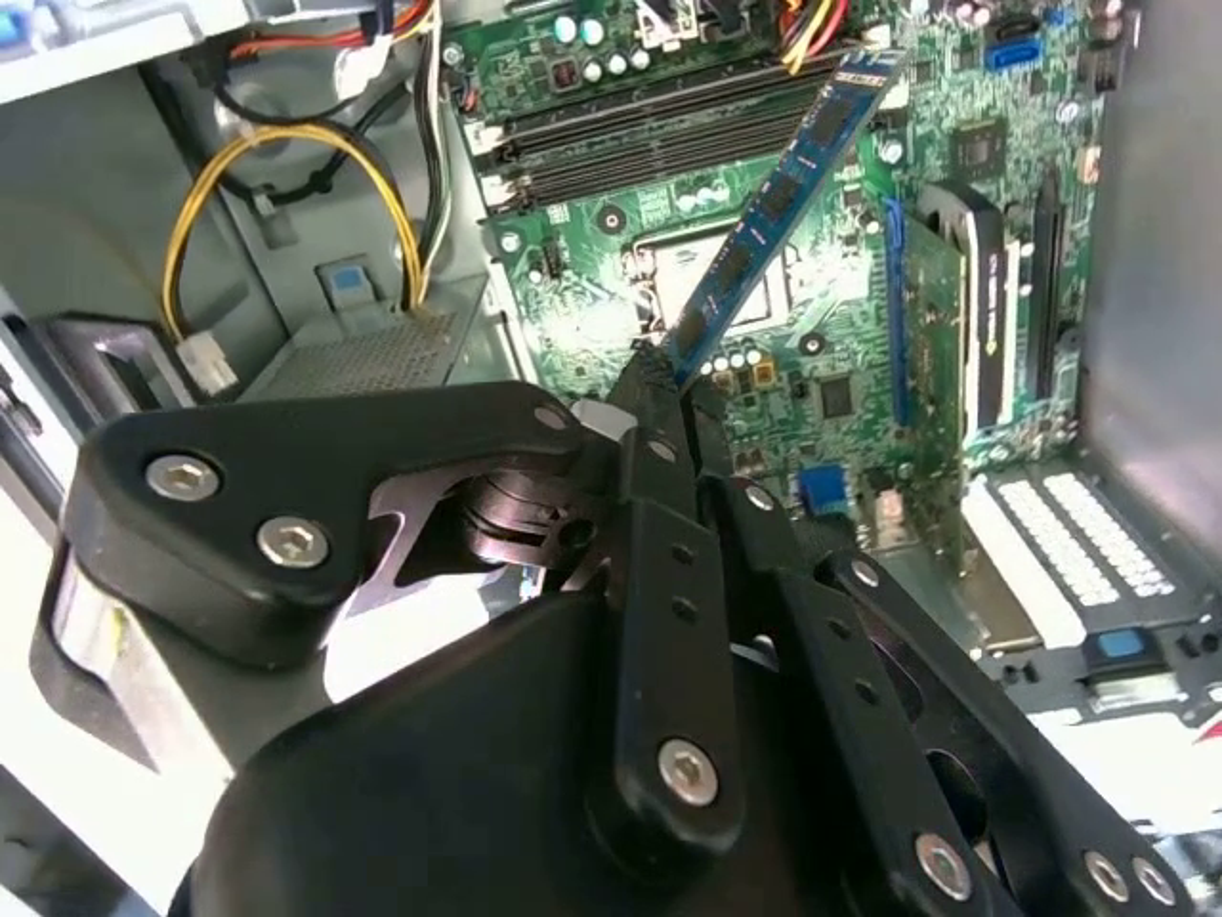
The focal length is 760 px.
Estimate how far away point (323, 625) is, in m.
0.07
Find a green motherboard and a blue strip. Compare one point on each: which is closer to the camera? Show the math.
Green motherboard: pixel (621, 142), depth ≈ 28.9 cm
Blue strip: pixel (863, 77), depth ≈ 14.7 cm
Depths: 14.7 < 28.9
Closer to the camera: blue strip
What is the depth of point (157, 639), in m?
0.07
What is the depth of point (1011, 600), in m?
0.30
